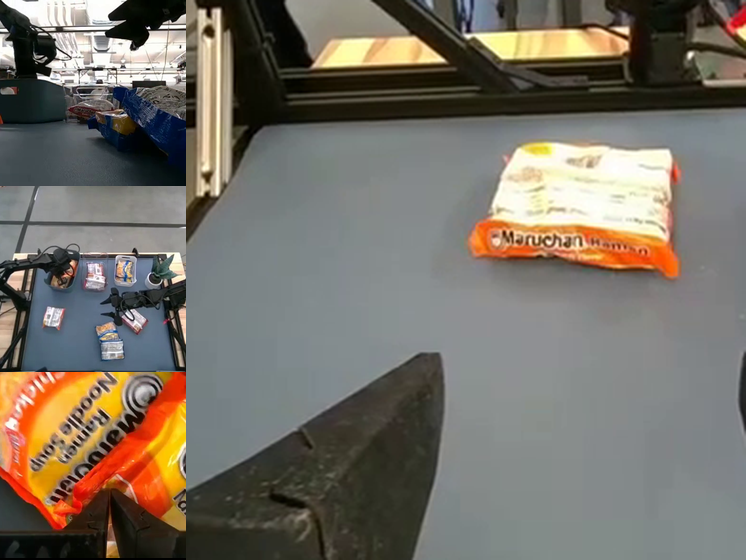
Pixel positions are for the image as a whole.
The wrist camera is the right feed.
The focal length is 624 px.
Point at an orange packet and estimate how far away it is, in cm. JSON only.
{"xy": [577, 212], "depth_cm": 38.6}
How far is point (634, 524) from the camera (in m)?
0.278
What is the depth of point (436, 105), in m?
0.551
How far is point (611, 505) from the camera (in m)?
0.285
